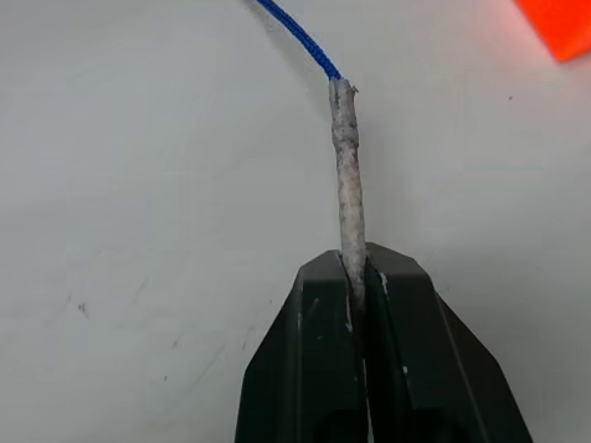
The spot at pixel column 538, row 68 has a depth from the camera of 0.12m.
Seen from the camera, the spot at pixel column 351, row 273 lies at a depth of 0.09m.
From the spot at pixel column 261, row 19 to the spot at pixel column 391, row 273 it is 0.08m.
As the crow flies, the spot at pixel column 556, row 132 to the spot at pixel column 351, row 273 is 0.07m.
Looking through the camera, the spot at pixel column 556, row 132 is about 0.11m away.
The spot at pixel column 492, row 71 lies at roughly 0.12m from the camera.
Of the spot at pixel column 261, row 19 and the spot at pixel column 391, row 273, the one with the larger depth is the spot at pixel column 261, row 19.
